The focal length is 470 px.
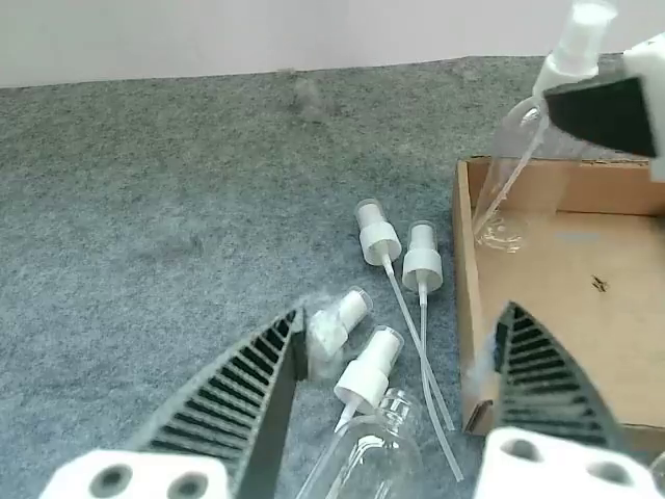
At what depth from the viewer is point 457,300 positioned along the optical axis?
0.263m

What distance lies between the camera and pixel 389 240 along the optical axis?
10.76 inches

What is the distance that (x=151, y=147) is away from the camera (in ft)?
1.194

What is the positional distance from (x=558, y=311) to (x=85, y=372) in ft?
0.845

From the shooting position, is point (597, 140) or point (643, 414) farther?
point (643, 414)

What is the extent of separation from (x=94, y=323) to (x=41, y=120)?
0.220 meters

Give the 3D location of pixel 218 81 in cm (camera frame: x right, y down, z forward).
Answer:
(-9.9, -14.8, 41.6)

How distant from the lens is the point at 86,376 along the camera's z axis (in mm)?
249

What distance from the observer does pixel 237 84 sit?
0.412 metres

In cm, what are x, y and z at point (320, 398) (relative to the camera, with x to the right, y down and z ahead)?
(-0.5, 7.5, 23.6)

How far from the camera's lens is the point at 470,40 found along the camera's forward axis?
409mm

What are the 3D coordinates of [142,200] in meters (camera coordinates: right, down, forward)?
(-0.131, -0.034, 0.328)

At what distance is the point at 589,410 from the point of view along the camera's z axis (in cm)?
9.1

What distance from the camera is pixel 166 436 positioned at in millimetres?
86

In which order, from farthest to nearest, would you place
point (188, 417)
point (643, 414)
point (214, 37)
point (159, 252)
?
point (214, 37) → point (159, 252) → point (643, 414) → point (188, 417)

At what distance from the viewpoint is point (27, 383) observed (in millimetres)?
248

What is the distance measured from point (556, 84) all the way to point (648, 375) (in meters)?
0.152

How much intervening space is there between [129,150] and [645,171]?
351 millimetres

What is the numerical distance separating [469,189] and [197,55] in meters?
0.268

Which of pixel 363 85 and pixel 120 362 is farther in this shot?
pixel 363 85

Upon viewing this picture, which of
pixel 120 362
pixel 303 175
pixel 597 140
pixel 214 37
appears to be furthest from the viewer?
pixel 214 37

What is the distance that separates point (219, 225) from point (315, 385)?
12.9 cm

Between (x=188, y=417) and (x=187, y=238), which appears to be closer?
(x=188, y=417)
